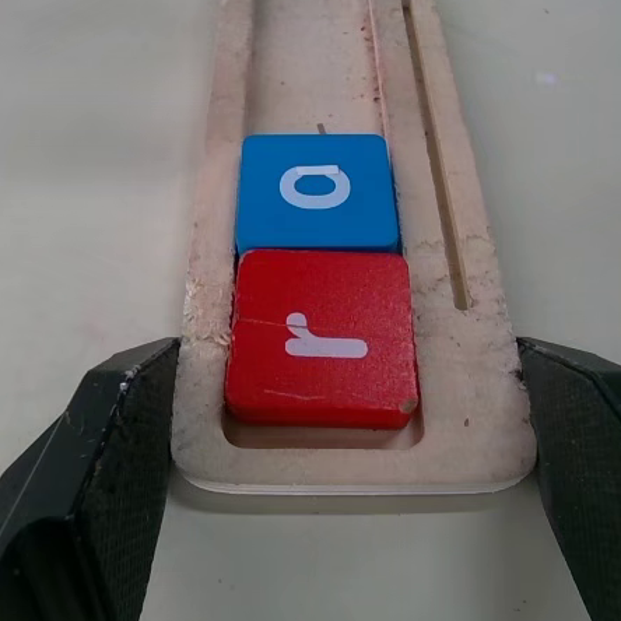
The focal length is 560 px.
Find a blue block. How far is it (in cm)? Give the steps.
Position in the image: (316, 192)
Opposite edges: (239, 194), (394, 191)
Span in the image = sqrt((394 - 239)^2 + (194 - 191)^2) = 155 px
Physical span ≈ 3.0 cm
Distance = focal length * physical span / span in the image = 560 * 3.0 / 155 = 10.8 cm
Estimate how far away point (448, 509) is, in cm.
8.5
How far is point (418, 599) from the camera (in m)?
0.08
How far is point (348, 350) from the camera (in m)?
0.09
